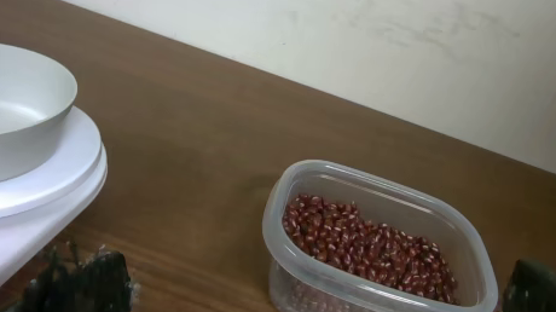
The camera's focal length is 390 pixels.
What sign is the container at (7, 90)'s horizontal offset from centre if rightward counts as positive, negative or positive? negative
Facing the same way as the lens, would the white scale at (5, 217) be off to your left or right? left
